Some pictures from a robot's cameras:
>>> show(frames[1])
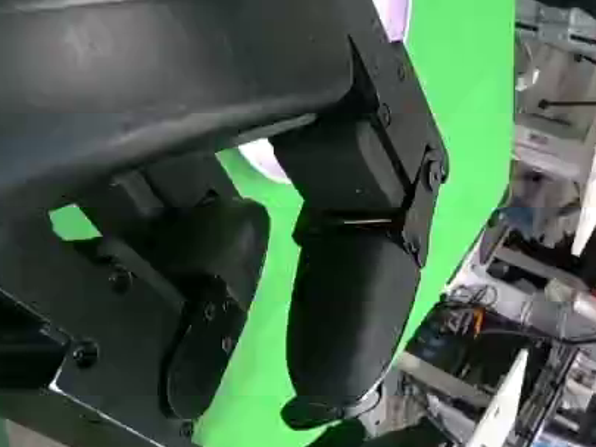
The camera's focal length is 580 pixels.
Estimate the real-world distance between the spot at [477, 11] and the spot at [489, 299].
roughly 2.42 m
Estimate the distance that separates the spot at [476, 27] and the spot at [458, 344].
roughly 2.35 m
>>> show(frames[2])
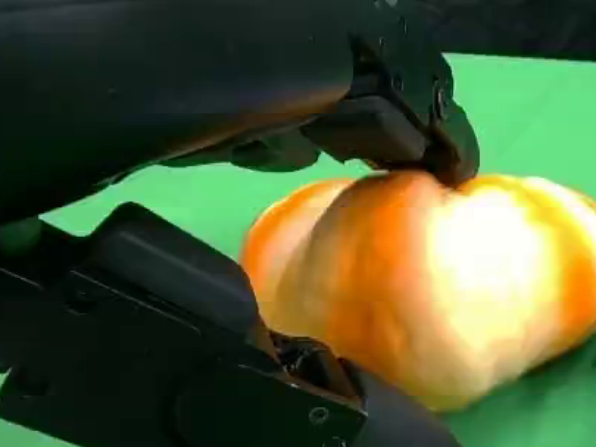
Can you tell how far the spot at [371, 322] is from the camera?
roughly 0.12 m
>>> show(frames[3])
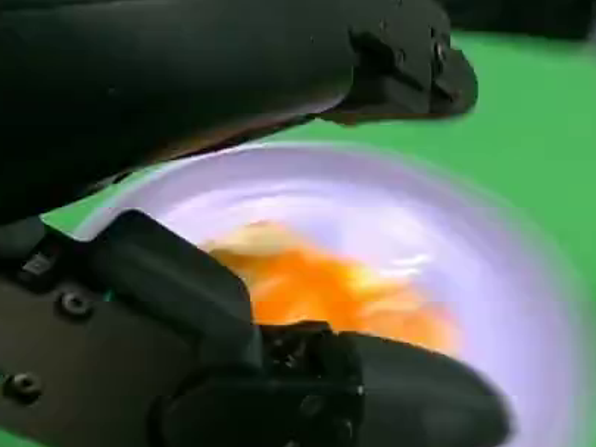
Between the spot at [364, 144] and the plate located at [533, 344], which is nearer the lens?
the plate located at [533, 344]
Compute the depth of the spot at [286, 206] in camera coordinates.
roughly 0.28 m
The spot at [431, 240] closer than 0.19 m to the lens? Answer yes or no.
no
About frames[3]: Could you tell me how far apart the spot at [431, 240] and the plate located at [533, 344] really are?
roughly 0.07 m
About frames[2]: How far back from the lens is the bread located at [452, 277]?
roughly 0.12 m
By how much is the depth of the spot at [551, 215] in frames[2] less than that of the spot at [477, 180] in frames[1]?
0.63 m
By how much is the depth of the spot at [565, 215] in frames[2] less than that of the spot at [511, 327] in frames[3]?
0.09 m
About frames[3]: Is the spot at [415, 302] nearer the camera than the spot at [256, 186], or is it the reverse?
the spot at [415, 302]
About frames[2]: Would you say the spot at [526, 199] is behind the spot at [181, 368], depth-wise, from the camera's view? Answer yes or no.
yes
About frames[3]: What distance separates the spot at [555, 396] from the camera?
roughly 0.19 m
